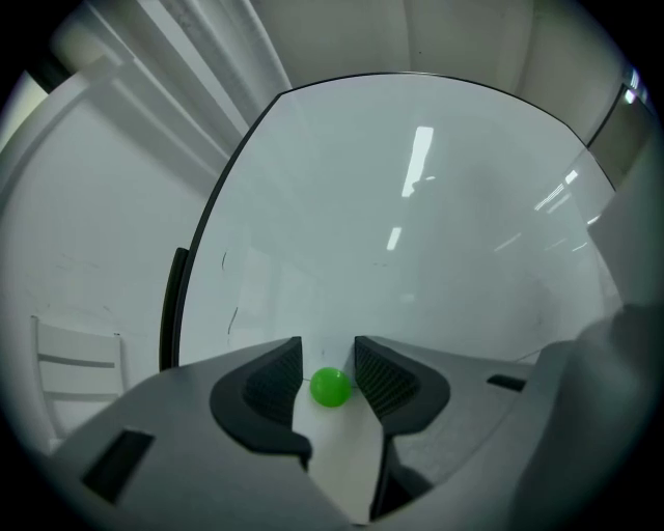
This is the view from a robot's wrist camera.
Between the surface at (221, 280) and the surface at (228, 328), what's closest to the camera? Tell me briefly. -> The surface at (228, 328) is closer.
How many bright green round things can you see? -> There is one bright green round thing.
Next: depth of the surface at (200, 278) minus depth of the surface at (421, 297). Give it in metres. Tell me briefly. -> It's 0.063 m farther away.
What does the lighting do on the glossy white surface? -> It leaves bright white reflections.
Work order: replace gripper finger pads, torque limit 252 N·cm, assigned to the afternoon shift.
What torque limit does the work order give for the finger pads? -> The work order gives a torque limit of 252 N·cm.
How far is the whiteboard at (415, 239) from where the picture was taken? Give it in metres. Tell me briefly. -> 0.124 m.
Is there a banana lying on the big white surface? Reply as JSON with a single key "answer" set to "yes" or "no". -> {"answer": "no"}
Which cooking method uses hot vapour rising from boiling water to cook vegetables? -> Steaming
